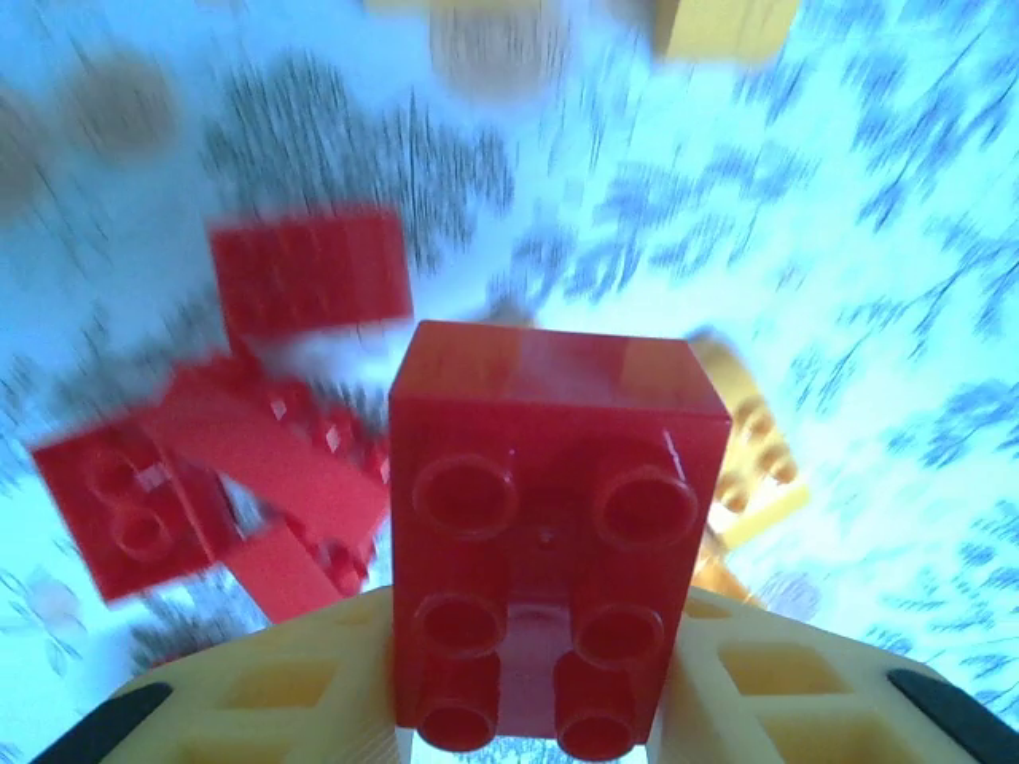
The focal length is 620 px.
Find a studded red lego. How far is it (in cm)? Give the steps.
Location: (558, 457)
Edges: (392, 533), (696, 552)
Apparent size = √((696 − 392)² + (552 − 533)²) = 305 px
Physical size ≈ 3.3 cm
Depth = focal length × physical size / apparent size = 620 × 3.3 / 305 = 6.7 cm
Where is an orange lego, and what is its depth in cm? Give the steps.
Location: (694, 31)
Edges: (655, 32), (788, 32)
Apparent size = 788 − 655 = 133 px
Physical size ≈ 3.5 cm
Depth = focal length × physical size / apparent size = 620 × 3.5 / 133 = 16.3 cm
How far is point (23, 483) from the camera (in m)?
0.179
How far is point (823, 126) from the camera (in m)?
0.184
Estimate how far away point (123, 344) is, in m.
0.175
